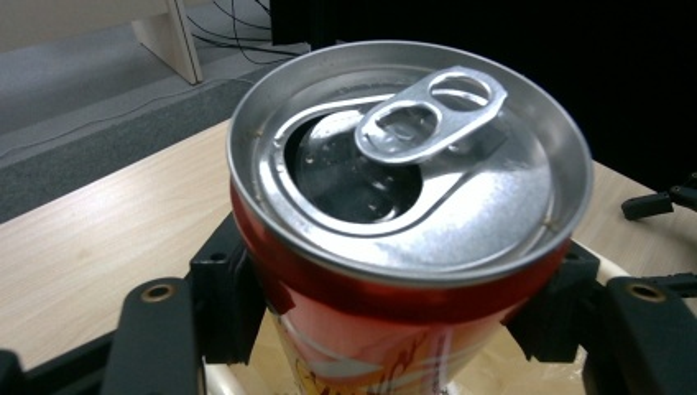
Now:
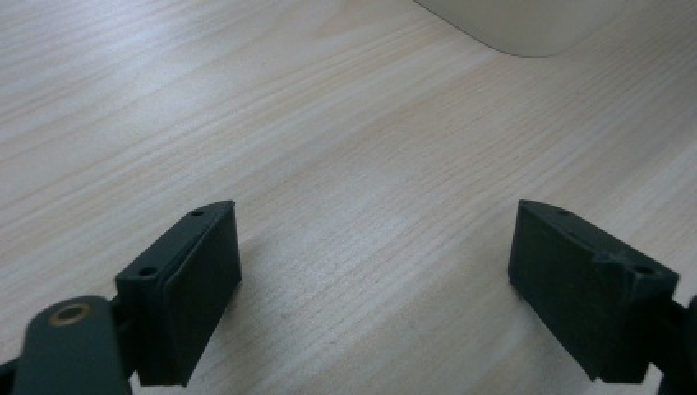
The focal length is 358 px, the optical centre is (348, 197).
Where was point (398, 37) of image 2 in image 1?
out of view
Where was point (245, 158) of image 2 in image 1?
out of view
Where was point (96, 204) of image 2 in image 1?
out of view
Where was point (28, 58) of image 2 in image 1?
out of view
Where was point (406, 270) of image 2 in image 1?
out of view
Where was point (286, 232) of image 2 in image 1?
out of view
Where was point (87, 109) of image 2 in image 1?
out of view
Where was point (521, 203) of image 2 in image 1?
out of view
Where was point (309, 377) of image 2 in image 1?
out of view
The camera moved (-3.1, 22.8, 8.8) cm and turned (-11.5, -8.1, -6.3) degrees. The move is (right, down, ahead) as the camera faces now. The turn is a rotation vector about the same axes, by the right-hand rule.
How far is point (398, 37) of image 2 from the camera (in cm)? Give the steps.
In image 1: out of view, so can't triangulate
Estimated depth ≈ 15.4 cm
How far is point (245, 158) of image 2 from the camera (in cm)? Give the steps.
In image 1: out of view, so can't triangulate
Estimated depth ≈ 12.2 cm
